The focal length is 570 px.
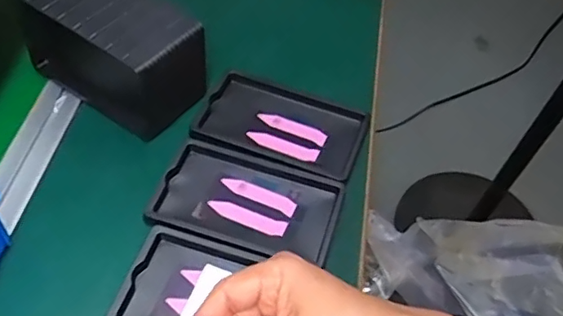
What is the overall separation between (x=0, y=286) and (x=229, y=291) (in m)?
0.221

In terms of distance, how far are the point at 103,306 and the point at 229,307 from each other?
0.148m

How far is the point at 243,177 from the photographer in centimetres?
53.3

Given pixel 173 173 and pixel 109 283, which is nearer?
pixel 109 283

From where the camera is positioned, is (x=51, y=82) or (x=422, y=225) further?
(x=422, y=225)

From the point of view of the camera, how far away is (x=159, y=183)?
506 millimetres

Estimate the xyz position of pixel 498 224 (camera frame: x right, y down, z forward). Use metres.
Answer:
(0.281, 0.086, 0.739)

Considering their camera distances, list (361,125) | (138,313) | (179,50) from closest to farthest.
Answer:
(138,313) < (179,50) < (361,125)

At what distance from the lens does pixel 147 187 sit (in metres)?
0.510

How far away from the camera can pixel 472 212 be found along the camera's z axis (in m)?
1.389

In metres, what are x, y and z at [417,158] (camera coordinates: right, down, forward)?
(0.351, 0.001, 1.470)

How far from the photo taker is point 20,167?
51.5 cm

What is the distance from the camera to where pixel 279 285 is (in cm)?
34.2

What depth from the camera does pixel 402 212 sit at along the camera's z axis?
1.305 m

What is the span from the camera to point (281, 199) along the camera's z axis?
0.519 m

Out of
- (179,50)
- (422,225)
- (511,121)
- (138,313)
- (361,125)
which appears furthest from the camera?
(511,121)

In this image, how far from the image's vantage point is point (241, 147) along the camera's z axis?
1.821ft

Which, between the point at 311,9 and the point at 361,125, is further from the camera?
the point at 311,9

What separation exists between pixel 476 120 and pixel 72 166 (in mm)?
1029

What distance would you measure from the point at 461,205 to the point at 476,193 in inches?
2.19

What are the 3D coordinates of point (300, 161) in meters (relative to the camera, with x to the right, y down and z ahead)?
(0.018, 0.004, 0.545)

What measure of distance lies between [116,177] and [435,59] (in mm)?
1523

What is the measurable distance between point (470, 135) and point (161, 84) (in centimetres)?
103.4
